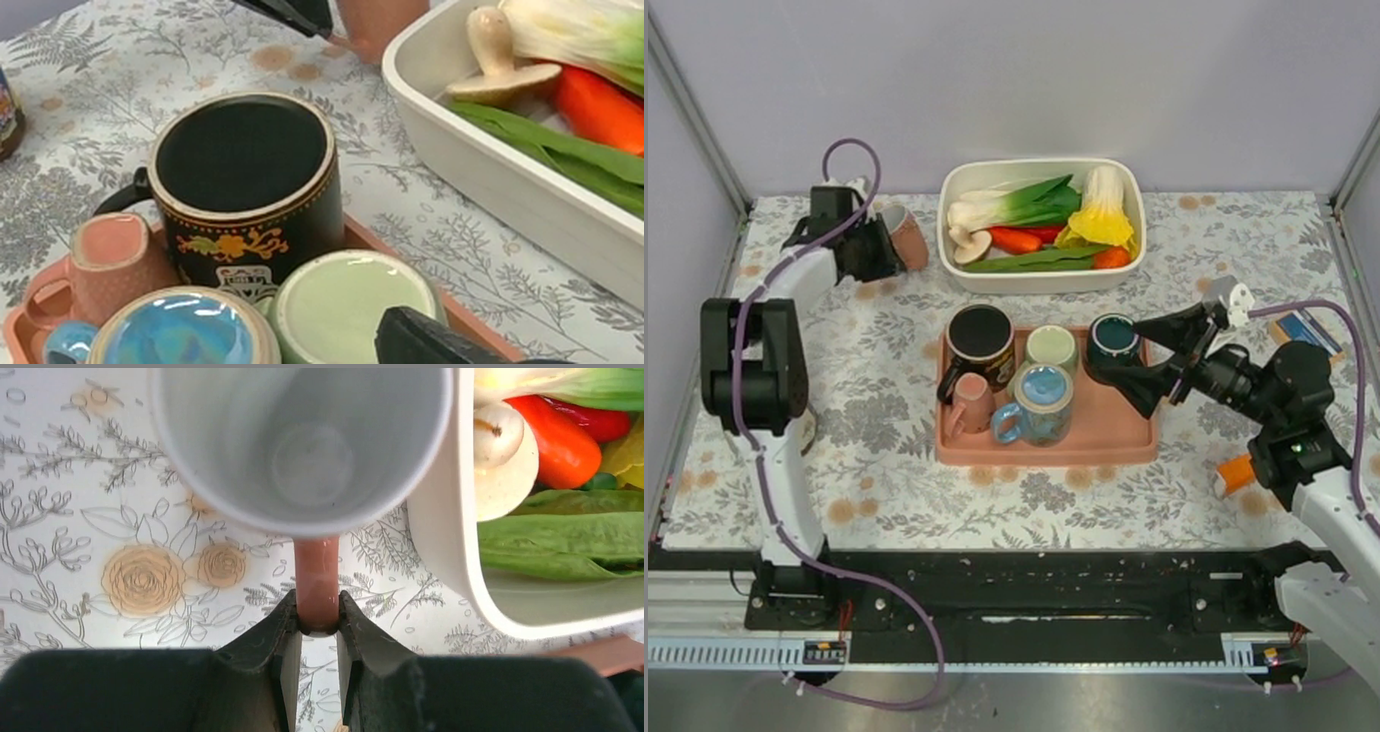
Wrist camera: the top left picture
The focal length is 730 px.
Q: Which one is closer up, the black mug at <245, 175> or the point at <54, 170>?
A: The black mug at <245, 175>
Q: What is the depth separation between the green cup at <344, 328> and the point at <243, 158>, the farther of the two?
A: Approximately 54 mm
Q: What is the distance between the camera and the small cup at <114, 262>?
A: Approximately 368 mm
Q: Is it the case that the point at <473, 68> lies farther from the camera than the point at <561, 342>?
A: Yes
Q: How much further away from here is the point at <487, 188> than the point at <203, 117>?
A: Approximately 84 mm
